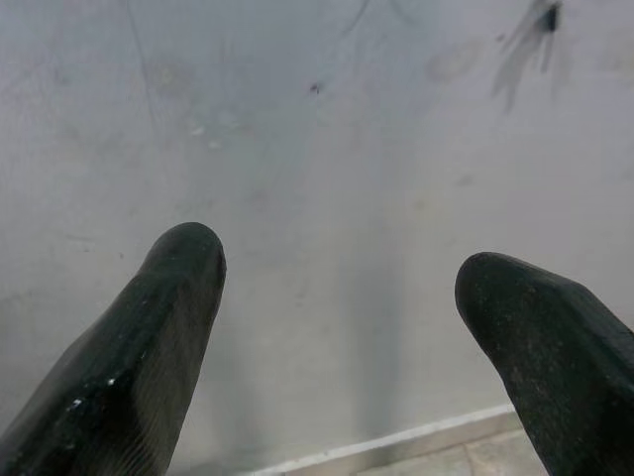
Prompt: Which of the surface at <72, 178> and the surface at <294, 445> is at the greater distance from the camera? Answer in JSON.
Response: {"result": "surface at <294, 445>"}

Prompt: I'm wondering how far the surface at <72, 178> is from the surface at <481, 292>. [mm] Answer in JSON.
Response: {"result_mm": 518}

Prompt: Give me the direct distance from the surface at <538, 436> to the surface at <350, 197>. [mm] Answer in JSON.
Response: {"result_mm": 515}

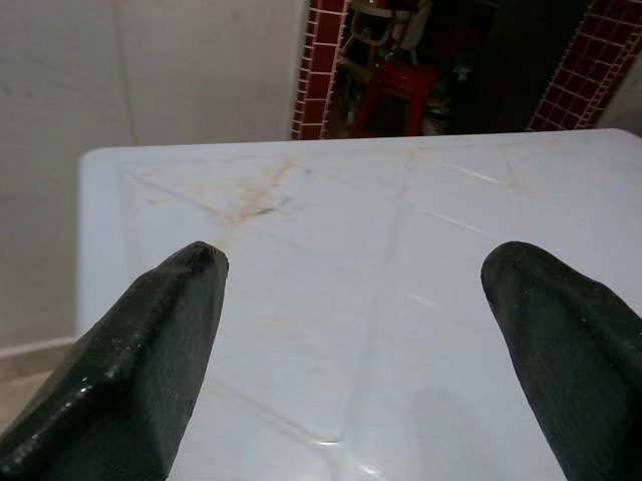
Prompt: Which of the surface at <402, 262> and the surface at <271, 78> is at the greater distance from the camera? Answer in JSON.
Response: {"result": "surface at <271, 78>"}

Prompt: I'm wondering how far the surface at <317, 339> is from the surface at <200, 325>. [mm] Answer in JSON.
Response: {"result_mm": 147}

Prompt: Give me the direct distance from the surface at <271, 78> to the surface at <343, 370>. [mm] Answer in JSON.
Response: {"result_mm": 674}

